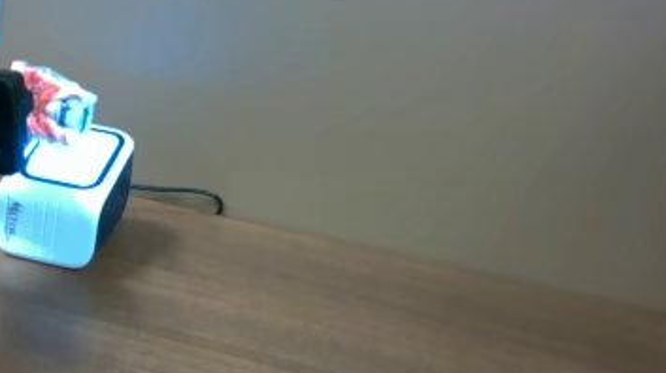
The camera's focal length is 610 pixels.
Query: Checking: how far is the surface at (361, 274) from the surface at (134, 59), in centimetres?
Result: Around 30.4 cm
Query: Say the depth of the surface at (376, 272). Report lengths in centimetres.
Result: Around 59.7 cm
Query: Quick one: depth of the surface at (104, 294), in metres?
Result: Around 0.449 m
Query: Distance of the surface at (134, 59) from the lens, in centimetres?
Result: Around 59.1 cm
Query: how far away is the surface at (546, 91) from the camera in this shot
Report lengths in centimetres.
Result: Around 59.0 cm
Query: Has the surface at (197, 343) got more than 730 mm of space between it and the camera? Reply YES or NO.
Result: NO
